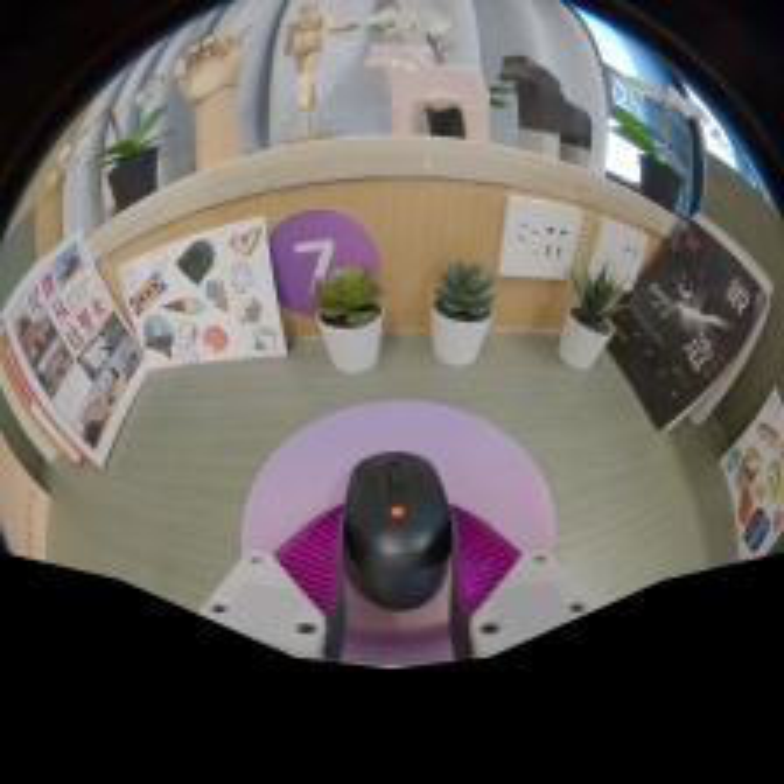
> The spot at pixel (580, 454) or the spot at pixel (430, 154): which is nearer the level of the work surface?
spot at pixel (580, 454)
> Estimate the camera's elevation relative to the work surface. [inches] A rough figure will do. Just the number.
8
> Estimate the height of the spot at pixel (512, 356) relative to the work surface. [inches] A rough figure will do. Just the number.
0
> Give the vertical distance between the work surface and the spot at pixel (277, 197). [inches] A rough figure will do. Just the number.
6
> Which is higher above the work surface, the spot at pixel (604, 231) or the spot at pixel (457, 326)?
spot at pixel (604, 231)
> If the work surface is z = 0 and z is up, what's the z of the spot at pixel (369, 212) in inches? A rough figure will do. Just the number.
5
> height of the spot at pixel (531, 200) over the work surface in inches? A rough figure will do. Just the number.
6
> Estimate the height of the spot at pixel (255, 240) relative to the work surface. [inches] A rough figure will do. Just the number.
5
